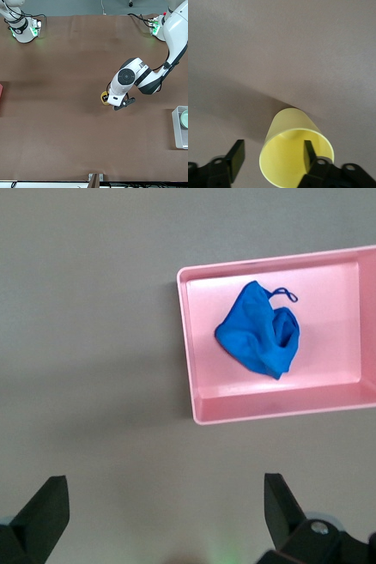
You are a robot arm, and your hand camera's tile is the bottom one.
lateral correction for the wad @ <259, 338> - right
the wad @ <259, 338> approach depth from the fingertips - 386 millimeters
